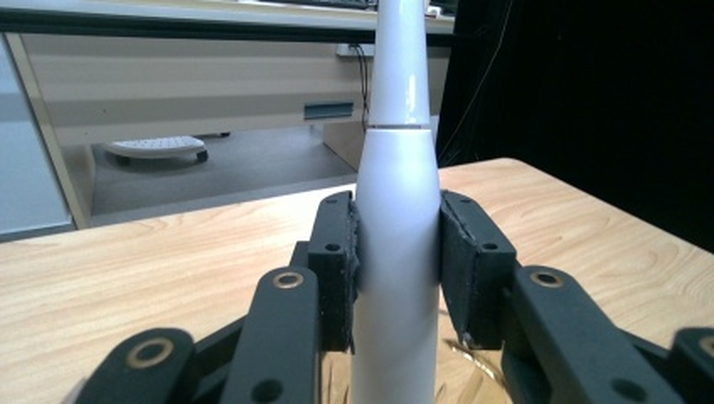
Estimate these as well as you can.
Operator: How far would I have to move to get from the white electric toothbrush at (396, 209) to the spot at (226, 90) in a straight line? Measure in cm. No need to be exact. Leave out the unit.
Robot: 128
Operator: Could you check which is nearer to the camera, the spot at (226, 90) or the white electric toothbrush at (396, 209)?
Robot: white electric toothbrush at (396, 209)
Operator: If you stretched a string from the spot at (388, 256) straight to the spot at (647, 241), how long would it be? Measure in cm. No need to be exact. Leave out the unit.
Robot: 44
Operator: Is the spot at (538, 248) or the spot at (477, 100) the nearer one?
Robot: spot at (538, 248)
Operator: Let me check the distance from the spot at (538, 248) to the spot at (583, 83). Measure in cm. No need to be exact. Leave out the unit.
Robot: 102
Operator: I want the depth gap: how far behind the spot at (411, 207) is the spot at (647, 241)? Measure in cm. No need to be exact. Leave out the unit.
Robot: 30
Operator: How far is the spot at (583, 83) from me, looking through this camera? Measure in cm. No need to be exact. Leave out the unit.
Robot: 113
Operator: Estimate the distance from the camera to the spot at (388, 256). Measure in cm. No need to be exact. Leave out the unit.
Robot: 9
